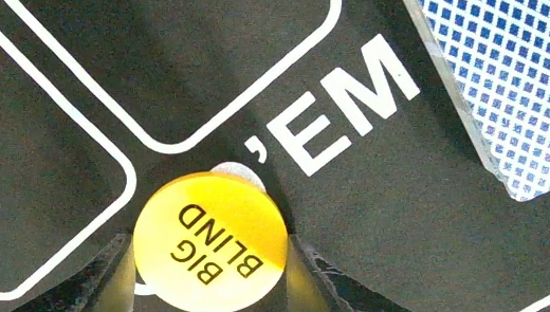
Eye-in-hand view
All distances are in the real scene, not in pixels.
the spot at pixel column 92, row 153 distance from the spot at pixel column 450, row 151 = 11.0 cm
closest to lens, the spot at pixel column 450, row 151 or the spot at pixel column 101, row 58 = the spot at pixel column 101, row 58
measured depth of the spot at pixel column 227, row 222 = 13.9 cm
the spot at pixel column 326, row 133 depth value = 14.1 cm
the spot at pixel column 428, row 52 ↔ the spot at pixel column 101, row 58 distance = 9.3 cm
